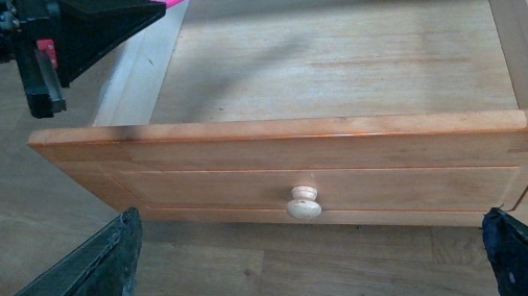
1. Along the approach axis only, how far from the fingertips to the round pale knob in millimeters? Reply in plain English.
In the pointing direction, the distance still to close between the jaws and the round pale knob is 140 millimetres.
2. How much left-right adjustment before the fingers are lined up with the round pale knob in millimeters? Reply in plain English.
The horizontal offset in the image from the tool tip to the round pale knob is 14 millimetres to the right.
